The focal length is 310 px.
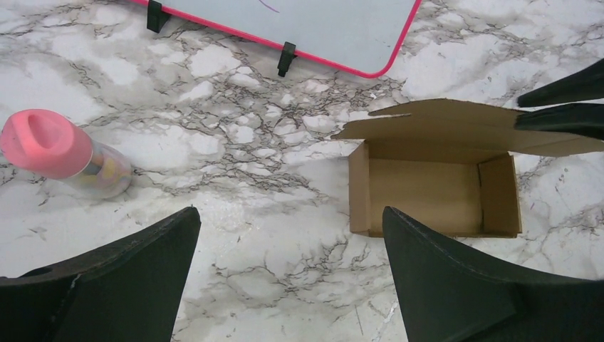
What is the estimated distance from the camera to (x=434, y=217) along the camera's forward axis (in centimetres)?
37.3

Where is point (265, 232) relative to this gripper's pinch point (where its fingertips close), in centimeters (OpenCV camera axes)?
(-3.6, 4.4, 18.5)

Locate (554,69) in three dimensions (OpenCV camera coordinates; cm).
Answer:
(38.0, -16.0, 46.5)

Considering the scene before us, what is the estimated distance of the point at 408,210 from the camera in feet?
1.205

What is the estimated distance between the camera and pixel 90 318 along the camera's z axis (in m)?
0.073

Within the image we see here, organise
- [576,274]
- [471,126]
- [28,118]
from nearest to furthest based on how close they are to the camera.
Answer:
[28,118] < [471,126] < [576,274]

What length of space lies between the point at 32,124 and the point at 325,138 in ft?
0.871

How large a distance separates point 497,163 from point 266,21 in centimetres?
31.7

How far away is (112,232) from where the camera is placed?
30.6cm

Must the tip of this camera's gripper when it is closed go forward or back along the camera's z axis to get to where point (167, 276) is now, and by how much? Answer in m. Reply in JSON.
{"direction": "back", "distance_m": 0.036}

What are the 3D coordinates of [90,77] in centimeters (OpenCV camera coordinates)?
(-23.5, -10.6, 33.4)

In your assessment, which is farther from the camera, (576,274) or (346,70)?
(576,274)

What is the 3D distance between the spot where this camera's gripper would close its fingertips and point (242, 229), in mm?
195

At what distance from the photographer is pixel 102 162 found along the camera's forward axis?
0.253 m

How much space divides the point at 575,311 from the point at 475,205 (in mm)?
381

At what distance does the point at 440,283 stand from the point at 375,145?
255mm

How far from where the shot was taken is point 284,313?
0.321 m

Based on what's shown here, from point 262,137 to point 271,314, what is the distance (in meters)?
0.191

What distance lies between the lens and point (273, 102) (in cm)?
36.7

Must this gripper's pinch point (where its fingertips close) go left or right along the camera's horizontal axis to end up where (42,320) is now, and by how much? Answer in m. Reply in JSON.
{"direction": "left", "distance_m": 0.044}

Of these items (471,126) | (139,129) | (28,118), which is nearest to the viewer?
(28,118)

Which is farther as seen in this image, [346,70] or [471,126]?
[346,70]

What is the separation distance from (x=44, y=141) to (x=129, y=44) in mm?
201

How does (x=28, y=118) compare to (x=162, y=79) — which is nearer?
(x=28, y=118)

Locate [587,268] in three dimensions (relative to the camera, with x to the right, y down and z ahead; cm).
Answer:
(37.1, 12.4, 40.2)

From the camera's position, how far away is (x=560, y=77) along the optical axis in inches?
18.26

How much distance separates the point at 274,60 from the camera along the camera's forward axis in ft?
1.244
